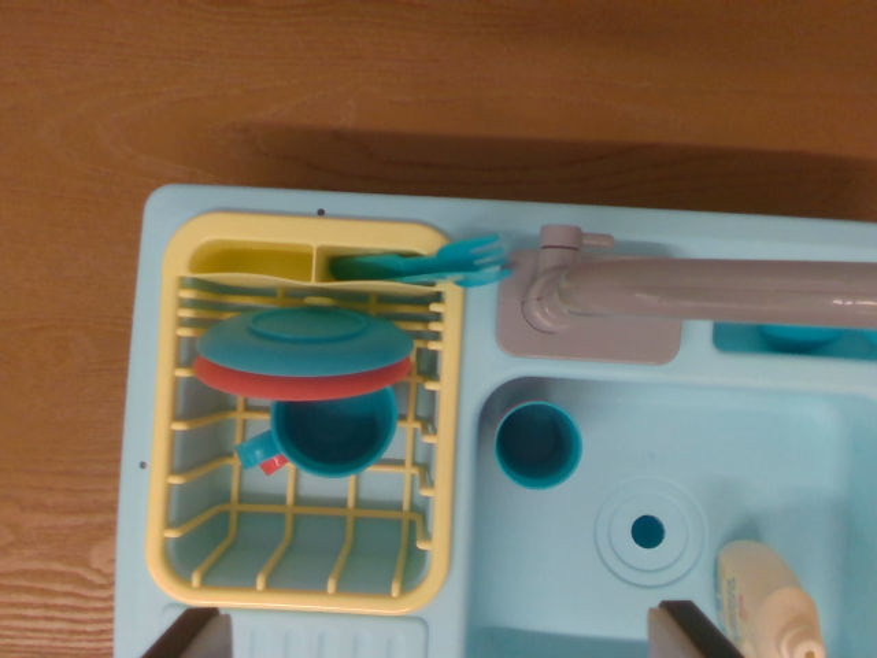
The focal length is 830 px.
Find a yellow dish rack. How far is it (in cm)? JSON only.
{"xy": [239, 538], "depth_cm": 44.9}
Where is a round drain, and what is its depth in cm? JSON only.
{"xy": [650, 521], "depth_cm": 45.8}
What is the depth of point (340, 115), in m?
0.50
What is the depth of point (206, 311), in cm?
41.1
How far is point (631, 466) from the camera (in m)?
0.46
